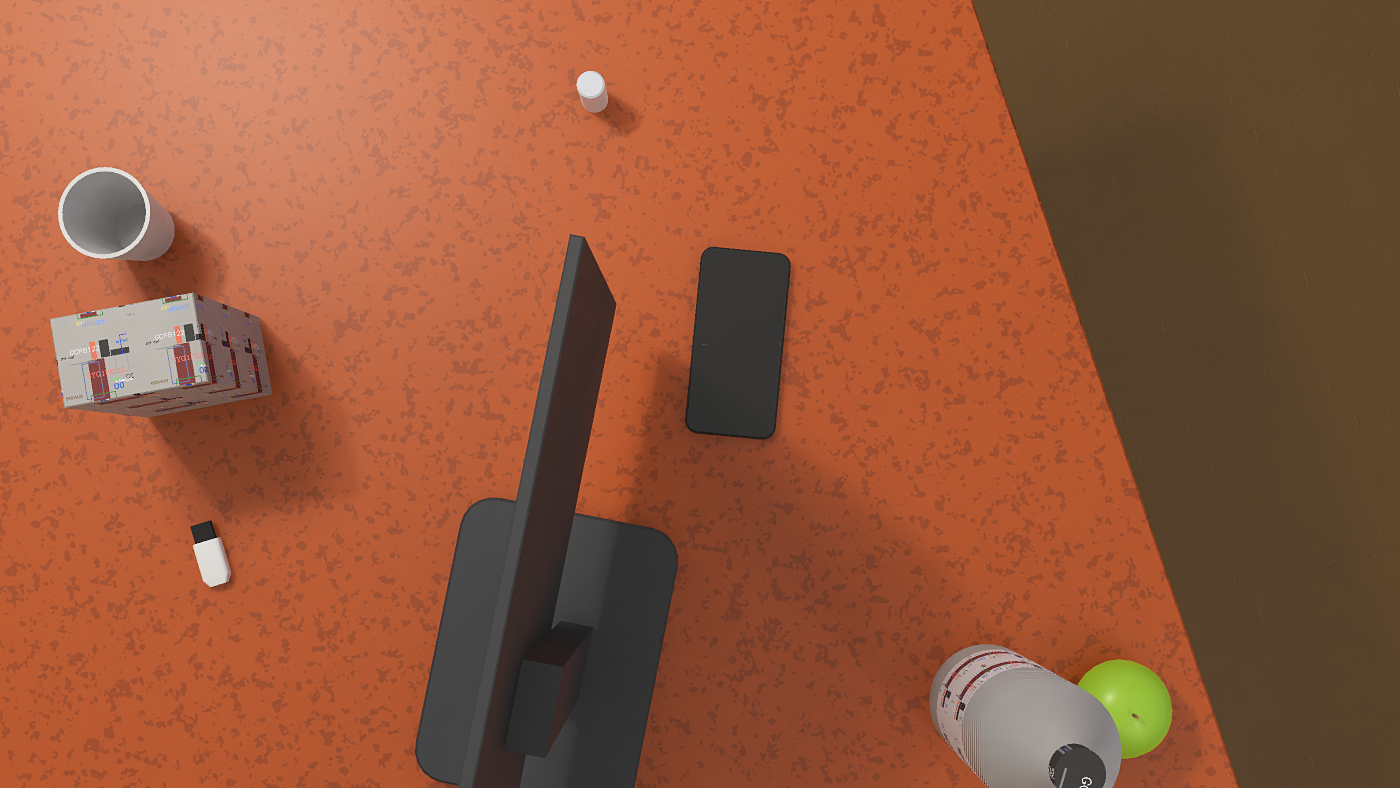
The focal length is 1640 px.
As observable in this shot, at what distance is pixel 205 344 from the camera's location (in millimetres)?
1115

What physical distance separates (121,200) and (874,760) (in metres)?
0.718

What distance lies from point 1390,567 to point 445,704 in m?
1.418

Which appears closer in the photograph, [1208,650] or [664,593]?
[664,593]

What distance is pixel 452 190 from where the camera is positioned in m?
1.280

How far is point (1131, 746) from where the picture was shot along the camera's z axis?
1197mm

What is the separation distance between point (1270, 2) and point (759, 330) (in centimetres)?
125.8

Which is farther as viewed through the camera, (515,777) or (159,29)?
(159,29)

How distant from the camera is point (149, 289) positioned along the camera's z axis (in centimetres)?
127.6

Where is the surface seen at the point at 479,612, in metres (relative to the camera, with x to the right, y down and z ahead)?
(-0.168, 0.167, 1.252)

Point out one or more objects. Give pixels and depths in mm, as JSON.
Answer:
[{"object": "cylinder", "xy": [592, 91], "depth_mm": 1232}, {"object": "phone", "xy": [738, 343], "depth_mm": 1265}]

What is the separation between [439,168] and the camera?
1.280 metres

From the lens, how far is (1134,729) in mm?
1192

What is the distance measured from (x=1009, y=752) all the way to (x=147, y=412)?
26.68 inches

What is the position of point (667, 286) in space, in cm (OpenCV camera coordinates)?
(-2.5, -8.4, 127.5)

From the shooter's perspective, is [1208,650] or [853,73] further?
[1208,650]

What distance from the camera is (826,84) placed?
4.212 feet

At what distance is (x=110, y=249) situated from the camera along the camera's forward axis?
4.079 ft
